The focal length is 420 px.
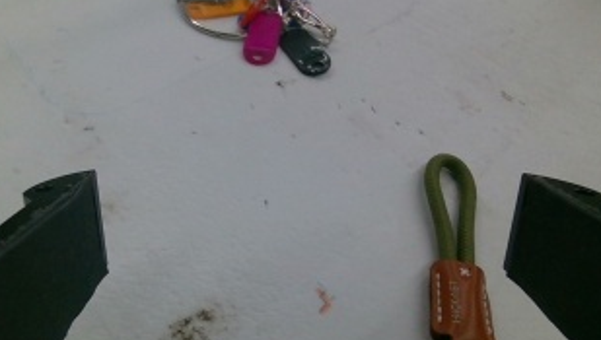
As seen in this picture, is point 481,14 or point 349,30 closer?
point 349,30

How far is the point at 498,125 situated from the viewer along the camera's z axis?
0.262 metres

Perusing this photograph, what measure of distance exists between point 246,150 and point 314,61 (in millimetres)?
85

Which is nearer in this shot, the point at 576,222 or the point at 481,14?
the point at 576,222

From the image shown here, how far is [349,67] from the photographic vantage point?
0.915 feet

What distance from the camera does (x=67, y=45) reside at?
0.256 meters

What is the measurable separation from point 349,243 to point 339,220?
0.49 inches

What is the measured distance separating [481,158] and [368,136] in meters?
0.063

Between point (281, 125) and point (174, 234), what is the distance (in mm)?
87

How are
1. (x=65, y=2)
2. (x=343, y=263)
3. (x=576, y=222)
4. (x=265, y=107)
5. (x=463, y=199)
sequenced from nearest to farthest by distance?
(x=576, y=222), (x=343, y=263), (x=463, y=199), (x=265, y=107), (x=65, y=2)

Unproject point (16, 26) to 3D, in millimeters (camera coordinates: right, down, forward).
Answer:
(-191, -97, 263)

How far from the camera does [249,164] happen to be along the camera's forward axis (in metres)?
0.216

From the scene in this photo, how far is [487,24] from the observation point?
334 millimetres

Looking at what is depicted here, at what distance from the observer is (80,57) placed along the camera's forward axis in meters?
0.251

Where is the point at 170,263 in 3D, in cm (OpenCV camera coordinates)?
(-5.6, 4.0, 17.6)

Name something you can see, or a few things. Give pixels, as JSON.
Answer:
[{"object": "olive cord keychain", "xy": [454, 253]}]

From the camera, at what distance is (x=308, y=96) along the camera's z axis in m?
0.255

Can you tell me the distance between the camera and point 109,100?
231 millimetres
